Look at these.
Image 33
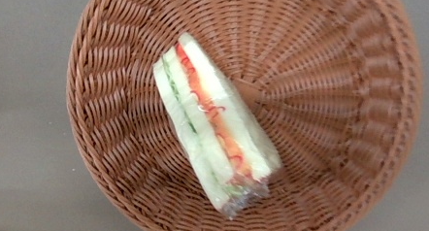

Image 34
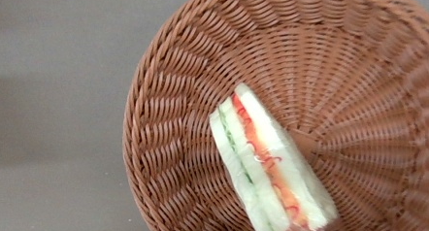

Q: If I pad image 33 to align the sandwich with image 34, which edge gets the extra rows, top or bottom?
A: Top
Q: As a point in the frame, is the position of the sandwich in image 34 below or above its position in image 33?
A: Below
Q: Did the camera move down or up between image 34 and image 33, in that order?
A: Down
